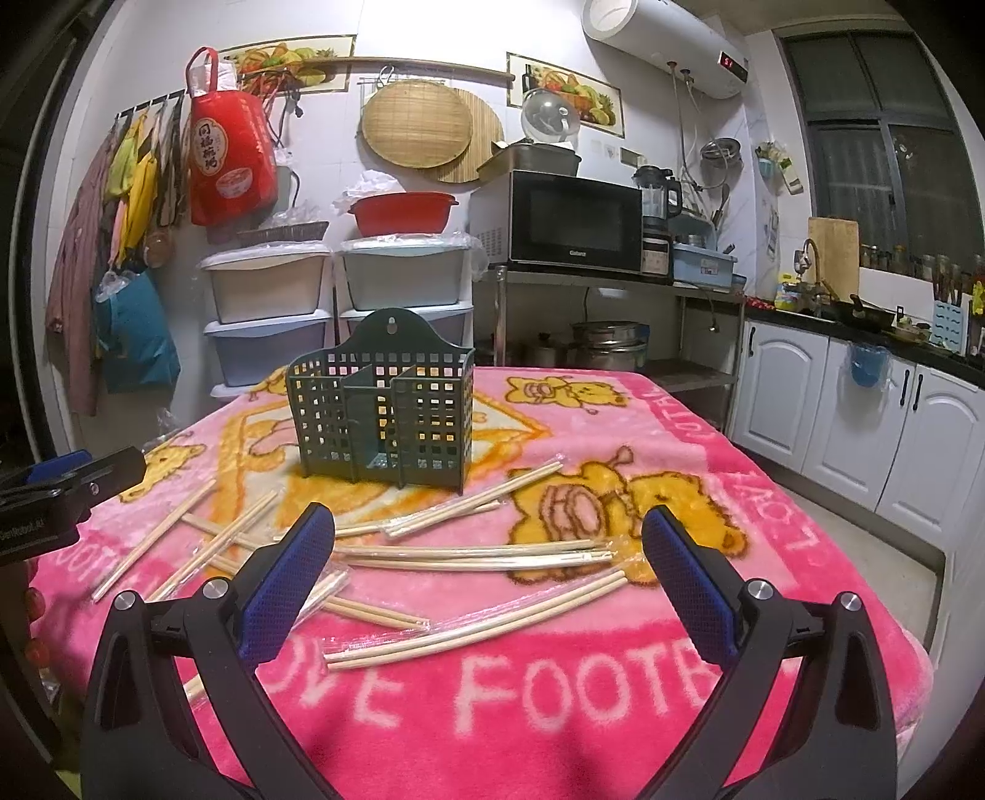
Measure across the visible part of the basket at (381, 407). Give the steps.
Real size ≈ 17.5 cm
Edge pixels: (371, 480), (390, 308)
Size in the image = √((390 − 371)² + (480 − 308)²) = 173 px
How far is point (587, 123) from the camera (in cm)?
124.0
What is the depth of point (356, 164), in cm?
100.0
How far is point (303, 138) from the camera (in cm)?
89.8
